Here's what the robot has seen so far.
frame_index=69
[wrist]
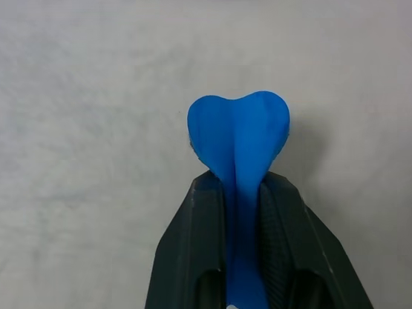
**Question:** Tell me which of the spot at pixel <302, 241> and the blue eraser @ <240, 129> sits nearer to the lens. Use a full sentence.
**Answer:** Of the two, the spot at pixel <302, 241> and the blue eraser @ <240, 129>, the one nearest the camera is the spot at pixel <302, 241>.

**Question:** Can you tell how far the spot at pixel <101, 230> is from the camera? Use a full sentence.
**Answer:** The scene depth at the spot at pixel <101, 230> is 12.3 cm.

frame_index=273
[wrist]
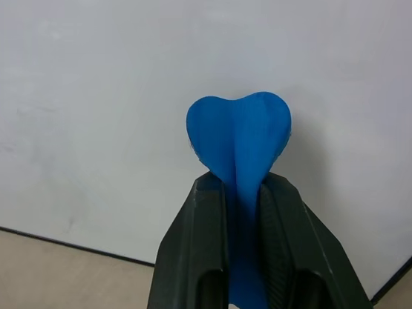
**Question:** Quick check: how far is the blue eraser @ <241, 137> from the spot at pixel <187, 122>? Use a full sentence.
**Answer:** The blue eraser @ <241, 137> and the spot at pixel <187, 122> are 1.8 cm apart.

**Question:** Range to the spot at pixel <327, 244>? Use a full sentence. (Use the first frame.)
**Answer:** As far as I can tell, the spot at pixel <327, 244> is 6.5 cm from the camera.

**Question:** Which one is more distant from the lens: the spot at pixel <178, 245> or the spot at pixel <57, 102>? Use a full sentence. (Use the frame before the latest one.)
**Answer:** Seen from the camera, of the spot at pixel <178, 245> and the spot at pixel <57, 102> the further one is the spot at pixel <57, 102>.

